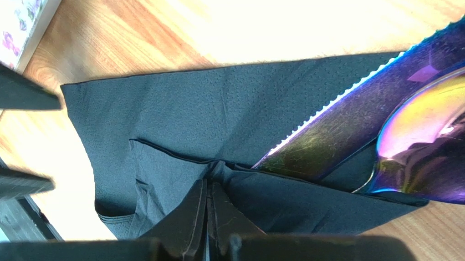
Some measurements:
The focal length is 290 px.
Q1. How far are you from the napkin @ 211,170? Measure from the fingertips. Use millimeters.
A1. 11

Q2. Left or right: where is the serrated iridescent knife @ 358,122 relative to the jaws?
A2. right

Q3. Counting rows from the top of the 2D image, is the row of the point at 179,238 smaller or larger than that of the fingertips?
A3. larger

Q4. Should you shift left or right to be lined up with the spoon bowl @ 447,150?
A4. right

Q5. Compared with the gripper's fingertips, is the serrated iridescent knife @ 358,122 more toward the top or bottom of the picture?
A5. top

